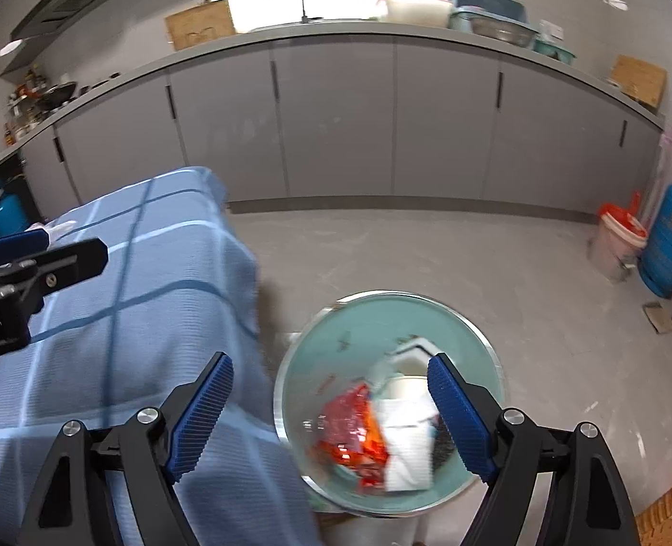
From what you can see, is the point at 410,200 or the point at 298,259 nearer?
the point at 298,259

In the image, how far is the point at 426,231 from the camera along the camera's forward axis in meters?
1.106

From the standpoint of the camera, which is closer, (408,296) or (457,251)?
(408,296)

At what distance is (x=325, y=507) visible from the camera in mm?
193

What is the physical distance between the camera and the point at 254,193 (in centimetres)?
117.9

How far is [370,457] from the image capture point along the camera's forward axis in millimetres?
284

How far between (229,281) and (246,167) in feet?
3.212

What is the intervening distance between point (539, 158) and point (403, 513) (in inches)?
52.73

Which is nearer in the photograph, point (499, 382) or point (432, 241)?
point (499, 382)

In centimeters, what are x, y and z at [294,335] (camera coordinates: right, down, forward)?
(-11.2, 16.8, 78.4)

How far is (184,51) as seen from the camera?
0.745m

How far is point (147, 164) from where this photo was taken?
1.058 meters

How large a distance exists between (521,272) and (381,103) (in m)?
0.782

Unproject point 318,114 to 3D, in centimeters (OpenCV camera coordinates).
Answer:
(-6.0, -57.2, 95.4)

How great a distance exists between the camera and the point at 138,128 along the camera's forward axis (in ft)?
3.067

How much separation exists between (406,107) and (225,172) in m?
0.751

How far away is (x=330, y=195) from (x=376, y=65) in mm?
556

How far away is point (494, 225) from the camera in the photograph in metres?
1.139

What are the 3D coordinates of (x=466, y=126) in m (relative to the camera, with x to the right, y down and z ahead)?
(0.494, -0.556, 0.940)

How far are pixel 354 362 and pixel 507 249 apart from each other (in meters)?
0.930

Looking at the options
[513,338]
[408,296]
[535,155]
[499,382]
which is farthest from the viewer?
[535,155]

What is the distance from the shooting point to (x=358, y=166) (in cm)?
109.1

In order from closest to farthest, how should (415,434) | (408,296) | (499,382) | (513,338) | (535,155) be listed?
(499,382)
(415,434)
(408,296)
(513,338)
(535,155)
